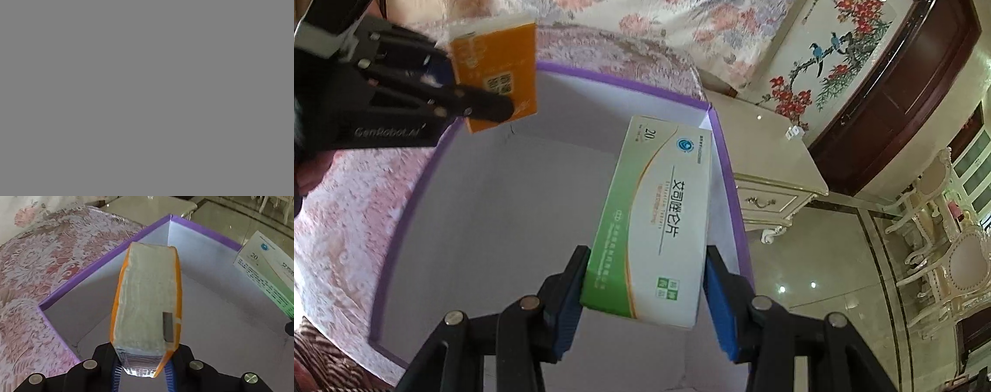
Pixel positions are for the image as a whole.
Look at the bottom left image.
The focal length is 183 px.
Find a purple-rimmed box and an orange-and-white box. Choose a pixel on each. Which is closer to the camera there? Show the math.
Purple-rimmed box: pixel (97, 263), depth: about 20.8 cm
Orange-and-white box: pixel (148, 297), depth: about 6.8 cm
Depths: 6.8 < 20.8
Closer: orange-and-white box
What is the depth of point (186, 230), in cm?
27.7
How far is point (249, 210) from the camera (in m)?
2.081
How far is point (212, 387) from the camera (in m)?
0.060
